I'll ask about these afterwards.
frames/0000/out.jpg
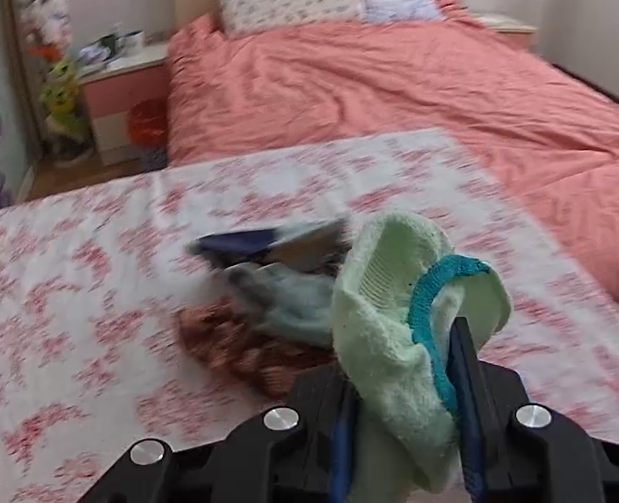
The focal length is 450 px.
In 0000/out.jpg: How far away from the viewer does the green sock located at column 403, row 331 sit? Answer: around 94mm
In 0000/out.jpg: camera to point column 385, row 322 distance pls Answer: around 93mm
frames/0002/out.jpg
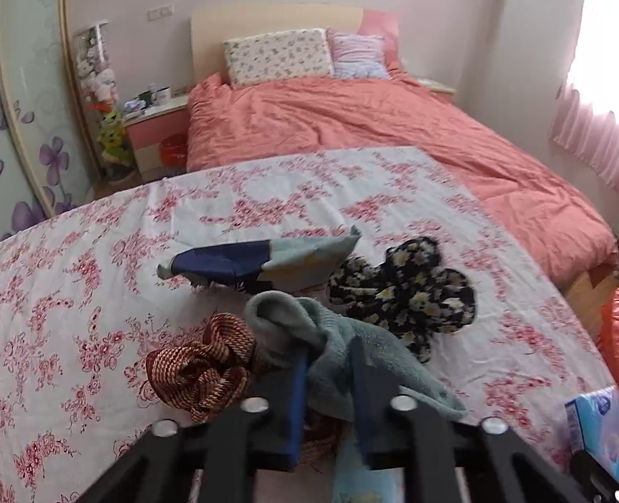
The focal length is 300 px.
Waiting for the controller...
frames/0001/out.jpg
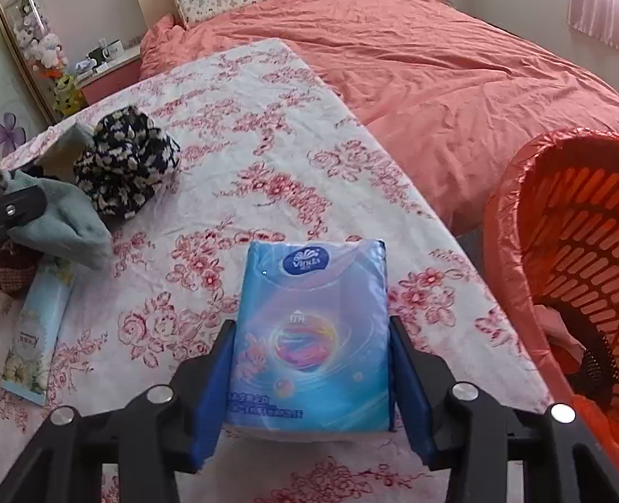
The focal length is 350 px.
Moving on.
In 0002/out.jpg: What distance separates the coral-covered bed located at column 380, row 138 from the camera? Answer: around 1047mm
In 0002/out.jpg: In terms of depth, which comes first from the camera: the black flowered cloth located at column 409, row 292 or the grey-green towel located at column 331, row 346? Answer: the grey-green towel
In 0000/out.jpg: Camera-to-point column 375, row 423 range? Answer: around 89mm
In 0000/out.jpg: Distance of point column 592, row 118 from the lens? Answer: around 1141mm
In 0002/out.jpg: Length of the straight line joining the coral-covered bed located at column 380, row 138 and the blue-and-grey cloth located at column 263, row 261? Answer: around 1025mm
